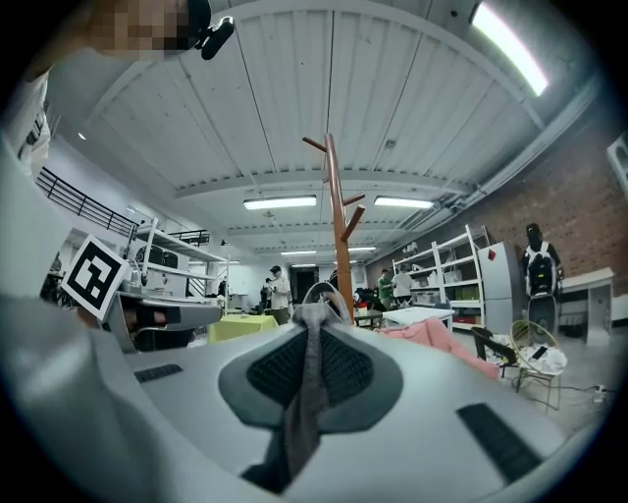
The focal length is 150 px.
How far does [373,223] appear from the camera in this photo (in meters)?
3.62

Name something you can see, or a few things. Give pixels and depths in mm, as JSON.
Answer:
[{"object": "rack", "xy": [340, 226], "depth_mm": 355}]

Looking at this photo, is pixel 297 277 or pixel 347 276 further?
pixel 297 277

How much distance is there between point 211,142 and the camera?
1323 millimetres

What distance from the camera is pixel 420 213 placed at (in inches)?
110.08

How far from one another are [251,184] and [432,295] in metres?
4.02

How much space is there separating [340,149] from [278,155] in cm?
78.2

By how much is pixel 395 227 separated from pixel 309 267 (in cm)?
315.4

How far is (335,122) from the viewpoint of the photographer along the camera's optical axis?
4.165 ft

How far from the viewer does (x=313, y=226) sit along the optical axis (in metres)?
3.67

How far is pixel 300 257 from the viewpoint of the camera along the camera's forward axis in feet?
16.36

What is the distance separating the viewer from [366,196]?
8.436 ft

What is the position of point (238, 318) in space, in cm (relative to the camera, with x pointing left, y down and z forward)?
(103.2, 92.8, 181.3)

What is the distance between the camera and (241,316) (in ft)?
6.39

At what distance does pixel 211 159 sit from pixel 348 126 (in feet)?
5.77

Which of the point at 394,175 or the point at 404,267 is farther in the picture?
the point at 404,267

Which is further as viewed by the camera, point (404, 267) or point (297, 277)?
point (297, 277)

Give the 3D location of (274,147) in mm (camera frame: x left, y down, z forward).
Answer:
(481, -1248, 1551)
